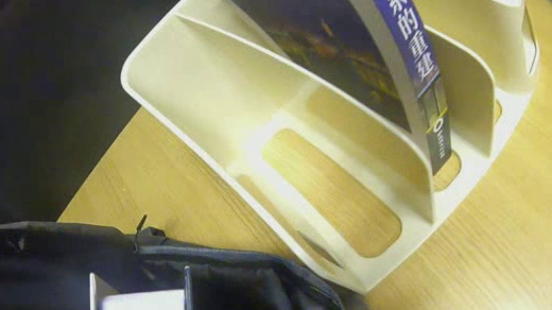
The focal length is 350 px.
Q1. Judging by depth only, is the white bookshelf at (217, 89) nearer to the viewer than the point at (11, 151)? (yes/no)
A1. yes

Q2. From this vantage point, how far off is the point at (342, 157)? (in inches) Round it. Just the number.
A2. 14

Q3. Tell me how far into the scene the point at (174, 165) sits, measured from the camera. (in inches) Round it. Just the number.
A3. 19

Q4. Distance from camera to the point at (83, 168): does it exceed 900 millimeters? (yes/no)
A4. no

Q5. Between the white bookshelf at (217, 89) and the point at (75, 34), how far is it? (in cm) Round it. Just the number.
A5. 28

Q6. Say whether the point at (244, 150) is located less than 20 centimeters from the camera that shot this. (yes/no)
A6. no

